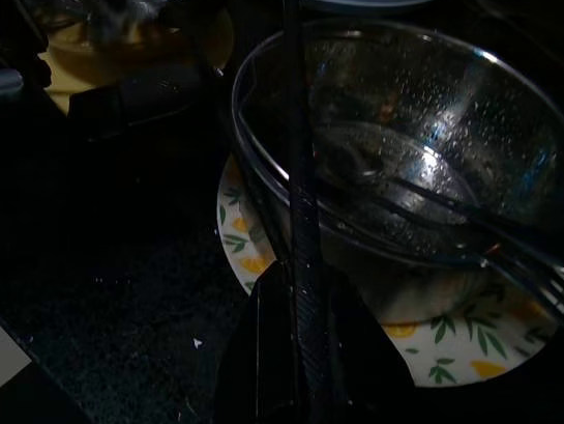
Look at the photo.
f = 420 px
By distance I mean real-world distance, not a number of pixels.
The distance of pixel column 520, row 11 from pixel column 437, row 54 is about 26.5 cm.
The range from the camera to pixel column 417, row 265 is 14.2 cm.
Subtracting the depth of pixel column 437, row 54 from that of pixel column 520, row 11 gives 19.0 cm.
